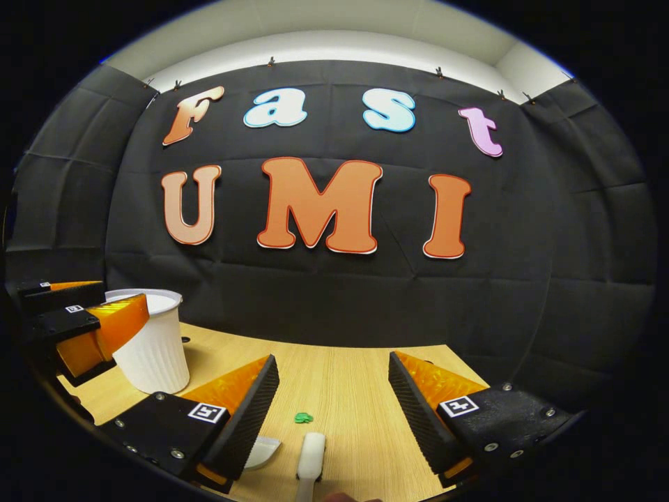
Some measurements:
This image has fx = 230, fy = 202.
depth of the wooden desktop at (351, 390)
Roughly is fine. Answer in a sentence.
Along the camera's viewing axis, the wooden desktop at (351, 390) is 44 cm out.
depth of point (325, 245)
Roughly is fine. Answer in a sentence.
Along the camera's viewing axis, point (325, 245) is 64 cm out.
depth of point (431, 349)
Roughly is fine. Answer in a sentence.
Along the camera's viewing axis, point (431, 349) is 64 cm out.
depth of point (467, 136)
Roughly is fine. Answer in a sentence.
Along the camera's viewing axis, point (467, 136) is 58 cm out.
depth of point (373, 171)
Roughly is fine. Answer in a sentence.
Along the camera's viewing axis, point (373, 171) is 61 cm out.
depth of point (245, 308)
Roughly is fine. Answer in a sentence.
Along the camera's viewing axis, point (245, 308) is 66 cm out.
